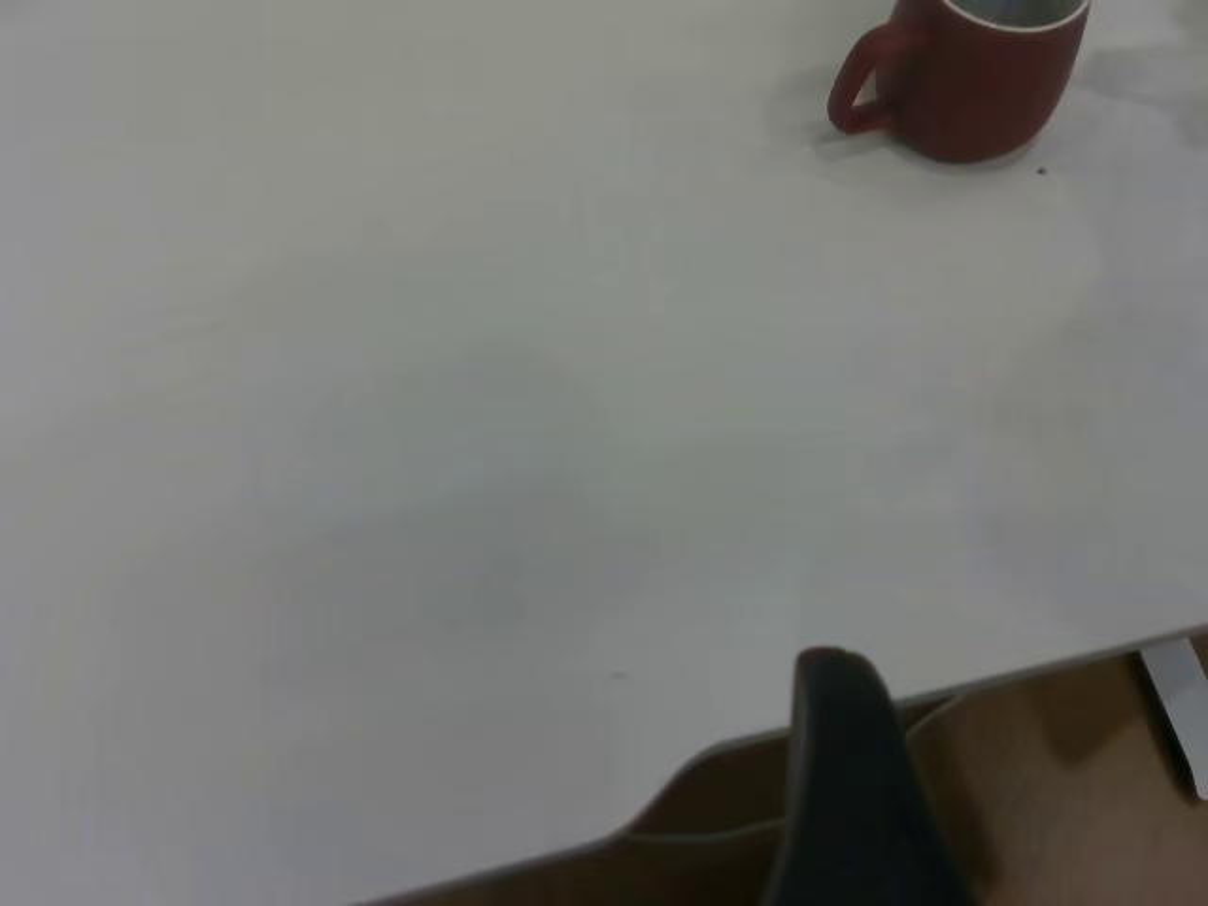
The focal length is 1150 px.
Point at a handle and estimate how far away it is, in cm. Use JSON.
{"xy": [895, 38], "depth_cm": 53.2}
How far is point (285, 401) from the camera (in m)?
0.513
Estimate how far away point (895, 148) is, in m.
0.594
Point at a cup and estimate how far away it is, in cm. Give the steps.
Location: (971, 74)
Opposite edges: (837, 81), (1067, 81)
Size in pixels = 1067 - 837 = 230 px
Physical size ≈ 10.9 cm
Distance from the camera = focal length * physical size / size in pixels = 1150 * 10.9 / 230 = 54.5 cm
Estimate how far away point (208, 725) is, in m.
0.447
